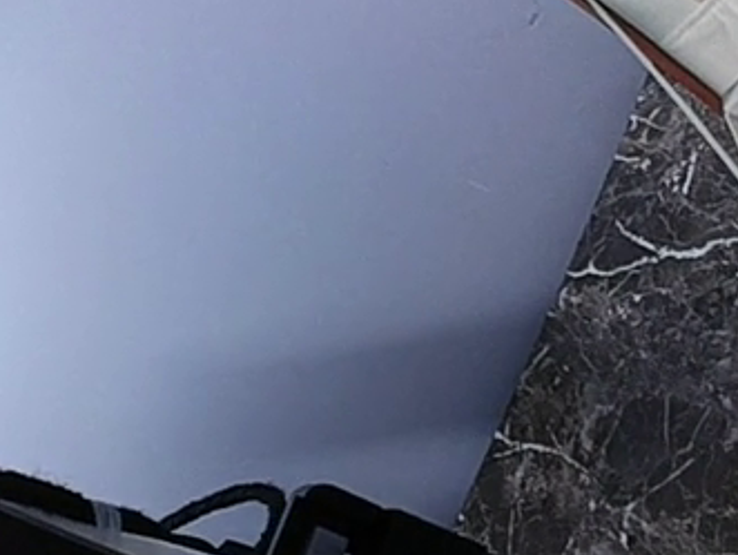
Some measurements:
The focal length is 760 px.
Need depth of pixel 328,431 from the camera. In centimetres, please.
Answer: Maybe 69.4 cm.
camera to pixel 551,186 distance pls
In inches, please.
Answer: The depth is 28.5 in.
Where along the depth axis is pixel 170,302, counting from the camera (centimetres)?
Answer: Estimated at 65.8 cm.
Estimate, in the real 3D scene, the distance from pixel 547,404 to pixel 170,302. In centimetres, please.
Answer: Close to 33.7 cm.
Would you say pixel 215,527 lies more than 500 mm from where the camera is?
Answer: yes
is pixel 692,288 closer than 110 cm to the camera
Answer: yes
